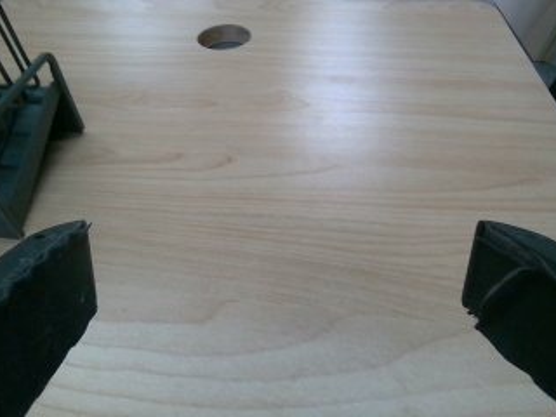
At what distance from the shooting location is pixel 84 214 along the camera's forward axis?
207mm

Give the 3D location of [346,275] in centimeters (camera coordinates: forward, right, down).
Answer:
(18.6, 3.3, 3.2)

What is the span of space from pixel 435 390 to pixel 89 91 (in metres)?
0.299

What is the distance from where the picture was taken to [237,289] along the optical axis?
0.180 metres

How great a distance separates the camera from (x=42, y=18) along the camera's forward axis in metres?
0.377

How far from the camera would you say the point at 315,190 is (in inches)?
8.71

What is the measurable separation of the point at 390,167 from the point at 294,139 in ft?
0.204

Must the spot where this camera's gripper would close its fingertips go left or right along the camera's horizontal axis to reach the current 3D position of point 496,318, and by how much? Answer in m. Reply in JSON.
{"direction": "right", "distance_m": 0.045}

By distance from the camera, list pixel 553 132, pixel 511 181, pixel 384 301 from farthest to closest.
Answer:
pixel 553 132, pixel 511 181, pixel 384 301

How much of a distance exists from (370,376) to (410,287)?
1.86 inches

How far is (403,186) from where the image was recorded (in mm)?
224

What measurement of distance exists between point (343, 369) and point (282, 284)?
0.150 feet

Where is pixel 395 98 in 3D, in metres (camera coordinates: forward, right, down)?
(0.279, 0.084, -0.080)

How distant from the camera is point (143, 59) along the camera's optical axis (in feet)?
1.044

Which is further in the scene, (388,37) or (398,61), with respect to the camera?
(388,37)

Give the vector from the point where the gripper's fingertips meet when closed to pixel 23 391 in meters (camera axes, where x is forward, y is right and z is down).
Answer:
(-0.052, -0.043, 0.025)

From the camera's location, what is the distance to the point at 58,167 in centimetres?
23.1

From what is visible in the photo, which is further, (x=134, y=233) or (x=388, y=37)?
(x=388, y=37)

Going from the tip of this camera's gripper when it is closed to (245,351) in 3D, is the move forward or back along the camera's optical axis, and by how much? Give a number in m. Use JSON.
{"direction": "forward", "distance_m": 0.048}

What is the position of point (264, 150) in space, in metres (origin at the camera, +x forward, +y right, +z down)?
(0.243, -0.009, -0.037)

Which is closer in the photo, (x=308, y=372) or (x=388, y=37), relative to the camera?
(x=308, y=372)

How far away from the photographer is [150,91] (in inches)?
11.29

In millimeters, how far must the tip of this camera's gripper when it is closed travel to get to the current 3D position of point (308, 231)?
91

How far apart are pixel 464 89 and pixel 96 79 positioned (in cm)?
28.7

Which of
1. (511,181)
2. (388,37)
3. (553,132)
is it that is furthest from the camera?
(388,37)

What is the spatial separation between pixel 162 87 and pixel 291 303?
0.204m

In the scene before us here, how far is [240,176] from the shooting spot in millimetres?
228
